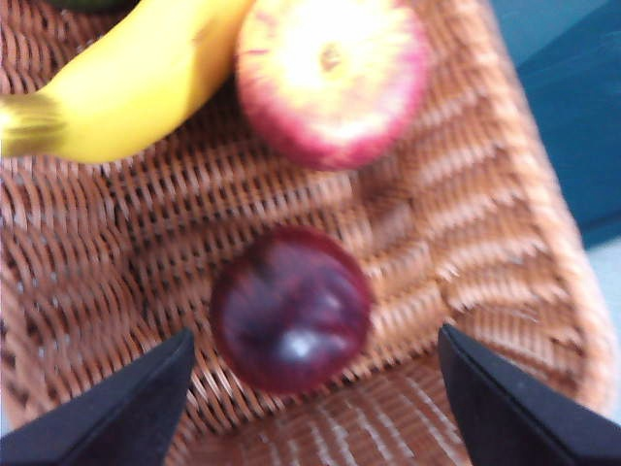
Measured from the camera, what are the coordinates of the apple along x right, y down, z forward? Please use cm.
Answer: (0.5, -5.0, 14.3)
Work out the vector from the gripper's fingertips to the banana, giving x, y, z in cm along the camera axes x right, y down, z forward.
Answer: (-6.4, -7.8, 2.3)
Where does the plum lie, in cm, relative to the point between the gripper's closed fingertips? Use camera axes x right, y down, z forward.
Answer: (-0.9, -0.6, 1.4)
